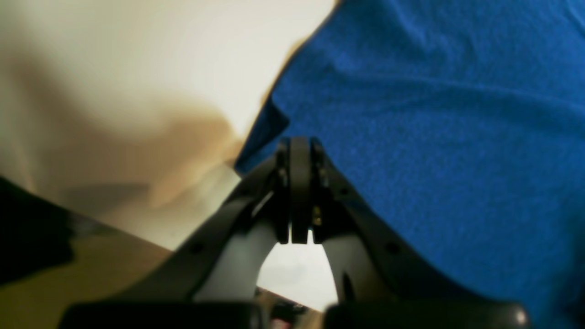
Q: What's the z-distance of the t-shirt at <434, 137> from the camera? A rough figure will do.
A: around 19 centimeters
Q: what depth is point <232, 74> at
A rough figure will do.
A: around 17 centimeters
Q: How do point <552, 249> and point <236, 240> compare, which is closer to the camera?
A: point <236, 240>
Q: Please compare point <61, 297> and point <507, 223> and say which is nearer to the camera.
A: point <61, 297>
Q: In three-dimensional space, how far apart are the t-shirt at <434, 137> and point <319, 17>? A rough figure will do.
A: around 12 centimeters
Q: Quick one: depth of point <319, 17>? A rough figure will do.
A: around 18 centimeters
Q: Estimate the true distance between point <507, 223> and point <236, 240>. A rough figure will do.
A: around 22 centimeters
